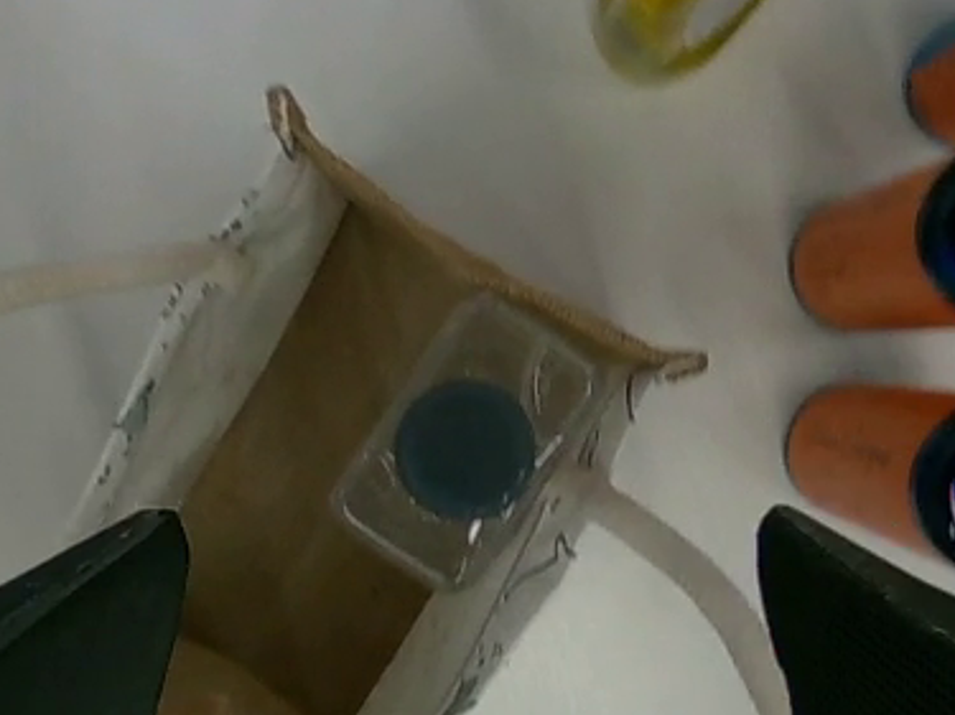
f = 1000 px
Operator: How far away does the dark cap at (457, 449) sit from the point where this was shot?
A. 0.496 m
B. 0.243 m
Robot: B
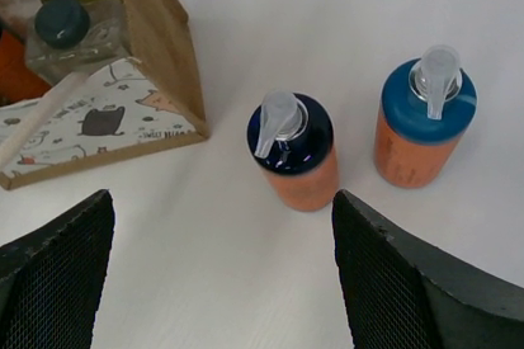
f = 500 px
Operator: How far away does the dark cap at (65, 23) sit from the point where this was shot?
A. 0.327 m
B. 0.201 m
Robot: A
